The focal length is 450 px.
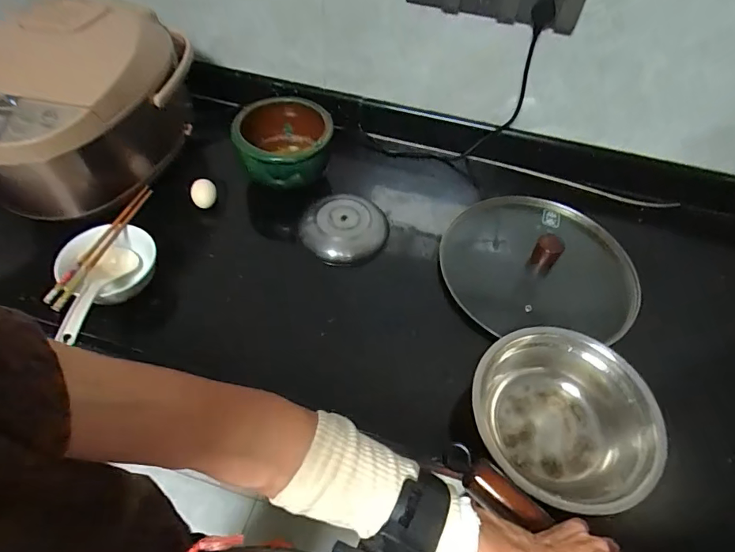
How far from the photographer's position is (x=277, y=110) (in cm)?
79.2

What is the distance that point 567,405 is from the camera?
0.589m

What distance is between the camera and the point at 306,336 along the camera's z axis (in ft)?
2.201

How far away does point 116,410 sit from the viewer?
0.235 meters

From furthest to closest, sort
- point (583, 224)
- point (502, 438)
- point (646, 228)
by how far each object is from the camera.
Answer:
point (646, 228) > point (583, 224) > point (502, 438)

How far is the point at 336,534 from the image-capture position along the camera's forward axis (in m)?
1.124

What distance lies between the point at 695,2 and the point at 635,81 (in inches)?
4.72

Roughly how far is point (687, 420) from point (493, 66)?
0.760 meters

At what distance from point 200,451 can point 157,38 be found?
680mm

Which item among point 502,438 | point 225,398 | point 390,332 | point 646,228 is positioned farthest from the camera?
point 646,228

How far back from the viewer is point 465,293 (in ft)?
2.725

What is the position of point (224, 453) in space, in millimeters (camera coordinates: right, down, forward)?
(-93, 116, 296)

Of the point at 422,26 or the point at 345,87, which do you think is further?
the point at 345,87

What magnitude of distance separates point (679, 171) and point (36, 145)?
39.11 inches

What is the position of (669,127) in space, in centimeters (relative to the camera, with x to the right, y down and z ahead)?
(50.8, -25.0, 76.4)

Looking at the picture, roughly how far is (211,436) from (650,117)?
0.830 m

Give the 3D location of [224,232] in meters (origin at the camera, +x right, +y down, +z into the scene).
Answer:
(-0.234, -0.071, 0.744)

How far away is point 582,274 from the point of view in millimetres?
815

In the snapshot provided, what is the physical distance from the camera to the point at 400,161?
35.52 inches

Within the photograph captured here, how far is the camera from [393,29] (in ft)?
2.393

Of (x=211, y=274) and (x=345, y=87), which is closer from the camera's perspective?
(x=211, y=274)

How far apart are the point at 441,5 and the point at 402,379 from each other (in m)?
0.603
